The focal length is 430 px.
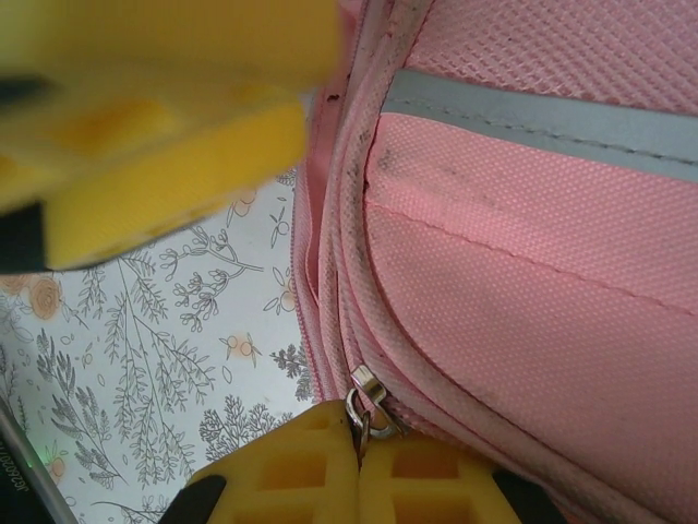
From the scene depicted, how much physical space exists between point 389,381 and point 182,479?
194mm

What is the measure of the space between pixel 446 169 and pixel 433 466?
52mm

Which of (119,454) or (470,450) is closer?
(470,450)

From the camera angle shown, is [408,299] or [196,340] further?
[196,340]

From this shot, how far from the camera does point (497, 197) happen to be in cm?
7.4

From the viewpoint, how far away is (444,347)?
7.6cm

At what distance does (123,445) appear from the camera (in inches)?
9.31

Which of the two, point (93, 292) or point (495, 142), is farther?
point (93, 292)

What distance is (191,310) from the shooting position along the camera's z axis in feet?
0.751

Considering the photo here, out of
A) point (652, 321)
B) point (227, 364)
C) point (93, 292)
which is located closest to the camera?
point (652, 321)

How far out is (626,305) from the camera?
6.4cm

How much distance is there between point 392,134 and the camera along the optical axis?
8.7 centimetres

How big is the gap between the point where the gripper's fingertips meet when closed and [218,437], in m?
0.149

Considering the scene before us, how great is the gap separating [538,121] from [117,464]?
10.63 inches

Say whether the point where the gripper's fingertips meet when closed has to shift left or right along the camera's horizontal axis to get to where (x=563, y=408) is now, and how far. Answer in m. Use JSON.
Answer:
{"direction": "right", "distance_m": 0.032}

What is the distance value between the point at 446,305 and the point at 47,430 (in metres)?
0.291

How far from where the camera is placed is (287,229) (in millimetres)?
212

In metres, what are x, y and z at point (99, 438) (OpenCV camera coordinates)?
(-0.146, 0.102, 0.244)

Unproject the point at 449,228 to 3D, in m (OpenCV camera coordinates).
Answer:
(0.018, -0.006, 0.078)

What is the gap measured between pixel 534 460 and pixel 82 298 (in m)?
0.276

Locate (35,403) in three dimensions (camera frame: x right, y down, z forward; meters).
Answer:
(-0.201, 0.090, 0.266)

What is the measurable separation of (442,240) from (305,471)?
0.047m

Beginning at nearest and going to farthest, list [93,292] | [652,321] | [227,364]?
[652,321] → [227,364] → [93,292]

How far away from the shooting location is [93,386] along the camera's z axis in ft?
0.819

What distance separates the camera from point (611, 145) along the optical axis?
0.067 m

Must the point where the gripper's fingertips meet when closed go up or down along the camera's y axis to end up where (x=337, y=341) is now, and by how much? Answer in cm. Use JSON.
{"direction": "up", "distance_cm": 1.9}

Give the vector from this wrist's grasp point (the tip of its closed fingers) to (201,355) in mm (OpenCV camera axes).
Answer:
(-81, 14, 130)
